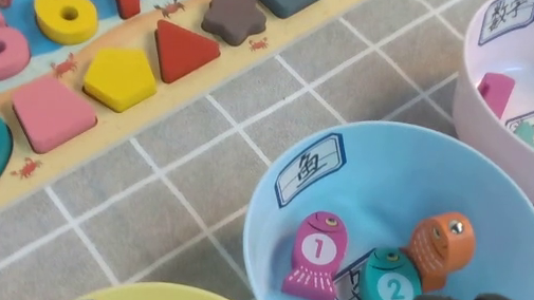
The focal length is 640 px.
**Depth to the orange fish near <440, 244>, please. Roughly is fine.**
The orange fish near <440, 244> is at a depth of 10 inches.

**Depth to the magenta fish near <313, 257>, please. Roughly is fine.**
The magenta fish near <313, 257> is at a depth of 11 inches.

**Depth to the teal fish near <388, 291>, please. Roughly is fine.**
The teal fish near <388, 291> is at a depth of 11 inches.

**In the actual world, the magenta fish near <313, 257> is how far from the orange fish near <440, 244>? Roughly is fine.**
The magenta fish near <313, 257> and the orange fish near <440, 244> sit about 2 inches from each other.

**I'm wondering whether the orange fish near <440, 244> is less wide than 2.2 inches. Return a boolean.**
true

